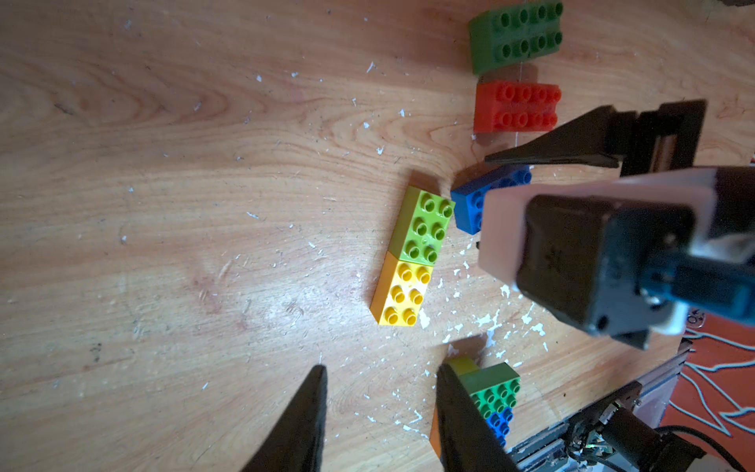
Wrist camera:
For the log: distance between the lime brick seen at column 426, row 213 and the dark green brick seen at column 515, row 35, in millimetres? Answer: 123 mm
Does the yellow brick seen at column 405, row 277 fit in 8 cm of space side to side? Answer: Yep
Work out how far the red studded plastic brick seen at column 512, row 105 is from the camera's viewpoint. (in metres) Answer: 0.189 m
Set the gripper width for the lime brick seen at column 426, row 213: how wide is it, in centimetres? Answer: 3.6 cm
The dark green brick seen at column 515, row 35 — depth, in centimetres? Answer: 17.3 cm
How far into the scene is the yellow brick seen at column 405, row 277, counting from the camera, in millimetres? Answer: 189 mm
